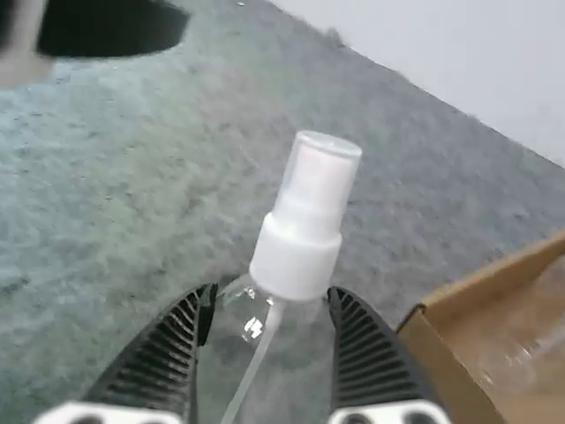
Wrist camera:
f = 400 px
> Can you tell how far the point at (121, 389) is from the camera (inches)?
3.2
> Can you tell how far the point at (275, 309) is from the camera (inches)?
4.6
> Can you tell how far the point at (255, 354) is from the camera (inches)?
4.6
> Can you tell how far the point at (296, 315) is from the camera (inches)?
4.6
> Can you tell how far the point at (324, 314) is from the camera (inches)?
4.8
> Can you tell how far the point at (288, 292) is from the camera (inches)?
4.5
